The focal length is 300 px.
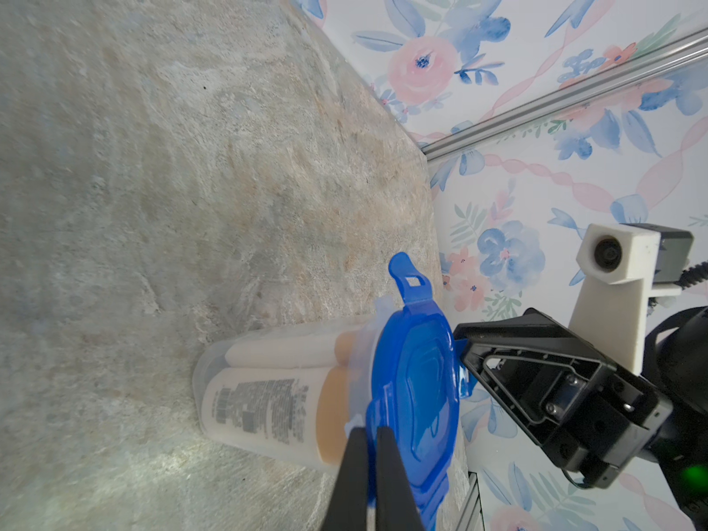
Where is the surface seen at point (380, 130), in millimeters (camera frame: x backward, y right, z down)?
(-505, 47, -214)

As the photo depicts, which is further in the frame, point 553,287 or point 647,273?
point 553,287

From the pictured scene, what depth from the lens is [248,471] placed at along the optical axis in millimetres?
217

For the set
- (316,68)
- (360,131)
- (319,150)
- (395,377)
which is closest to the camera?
(395,377)

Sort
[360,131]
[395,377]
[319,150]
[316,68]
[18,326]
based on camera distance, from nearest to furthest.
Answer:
[395,377]
[18,326]
[319,150]
[316,68]
[360,131]

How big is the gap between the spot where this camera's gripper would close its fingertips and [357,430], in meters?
0.008

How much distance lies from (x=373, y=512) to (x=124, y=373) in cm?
16.1

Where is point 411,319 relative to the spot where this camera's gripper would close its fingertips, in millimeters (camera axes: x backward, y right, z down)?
(-33, 19, -30)

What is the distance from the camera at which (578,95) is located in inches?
22.74

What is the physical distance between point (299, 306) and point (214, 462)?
0.13 m

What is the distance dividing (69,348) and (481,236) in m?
0.69

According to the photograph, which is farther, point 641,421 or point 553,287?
point 553,287

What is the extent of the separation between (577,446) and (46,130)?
1.089ft

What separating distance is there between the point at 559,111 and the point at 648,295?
614 millimetres

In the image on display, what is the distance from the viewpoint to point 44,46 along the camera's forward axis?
168 mm

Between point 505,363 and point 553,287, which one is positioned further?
point 553,287

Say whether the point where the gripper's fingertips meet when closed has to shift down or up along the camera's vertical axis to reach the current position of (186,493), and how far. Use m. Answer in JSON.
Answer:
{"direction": "down", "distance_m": 0.077}

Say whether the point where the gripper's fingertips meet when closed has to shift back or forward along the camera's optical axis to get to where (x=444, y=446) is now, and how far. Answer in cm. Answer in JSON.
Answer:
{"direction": "forward", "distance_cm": 5.0}

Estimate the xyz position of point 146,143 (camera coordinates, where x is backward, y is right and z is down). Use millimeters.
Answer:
(-201, -132, -74)

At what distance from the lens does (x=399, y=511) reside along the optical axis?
61 mm

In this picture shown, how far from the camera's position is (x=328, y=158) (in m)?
0.36

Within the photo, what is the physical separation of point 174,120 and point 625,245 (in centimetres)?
29.5

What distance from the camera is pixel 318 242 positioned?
321 mm

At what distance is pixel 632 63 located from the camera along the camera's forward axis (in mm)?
527

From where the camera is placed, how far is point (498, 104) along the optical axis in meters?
0.62

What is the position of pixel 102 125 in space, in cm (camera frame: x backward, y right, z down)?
(-18.3, -14.5, -7.6)

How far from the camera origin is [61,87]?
17.0cm
